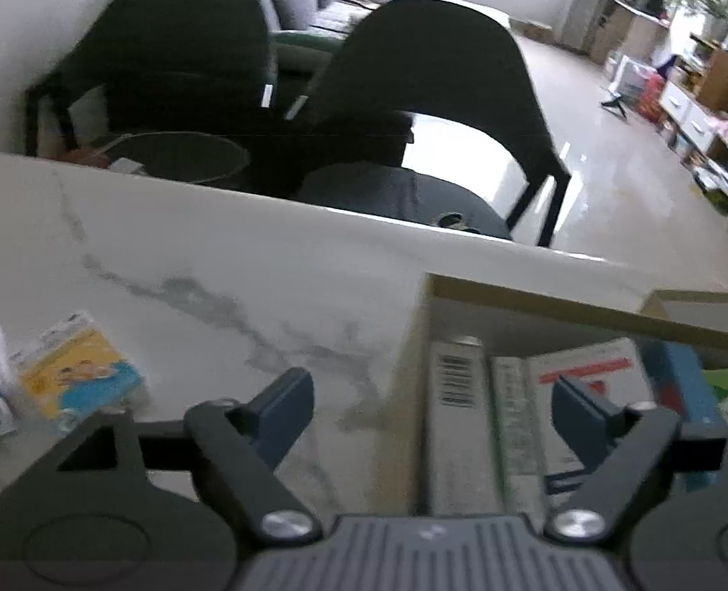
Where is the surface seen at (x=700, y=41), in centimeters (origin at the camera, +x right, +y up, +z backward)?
(194.6, 150.4, -217.1)

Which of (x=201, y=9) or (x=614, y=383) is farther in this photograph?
(x=201, y=9)

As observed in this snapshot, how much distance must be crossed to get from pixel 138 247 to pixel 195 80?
0.70 metres

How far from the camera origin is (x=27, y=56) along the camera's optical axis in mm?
734

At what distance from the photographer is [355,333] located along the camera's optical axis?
0.33 m

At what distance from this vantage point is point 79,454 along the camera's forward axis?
0.08m

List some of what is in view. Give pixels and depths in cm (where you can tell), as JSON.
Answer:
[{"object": "yellow box", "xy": [82, 378], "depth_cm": 24.8}, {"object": "cardboard box", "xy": [423, 318]}, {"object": "white strawberry medicine box", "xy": [591, 378]}]

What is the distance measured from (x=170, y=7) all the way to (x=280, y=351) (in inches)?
34.39

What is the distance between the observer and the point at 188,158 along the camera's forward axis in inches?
37.82

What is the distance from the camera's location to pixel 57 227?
35.0cm

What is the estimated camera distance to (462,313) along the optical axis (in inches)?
9.23

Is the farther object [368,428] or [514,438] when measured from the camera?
[368,428]

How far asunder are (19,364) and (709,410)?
1.210 feet

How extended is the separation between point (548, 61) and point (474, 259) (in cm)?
376.9

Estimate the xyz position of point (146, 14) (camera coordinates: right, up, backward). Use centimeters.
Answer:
(-47.5, 56.9, -85.1)

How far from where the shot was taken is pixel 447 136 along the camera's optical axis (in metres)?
2.13

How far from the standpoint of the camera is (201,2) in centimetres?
80.5

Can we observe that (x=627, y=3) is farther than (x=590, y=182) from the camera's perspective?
Yes
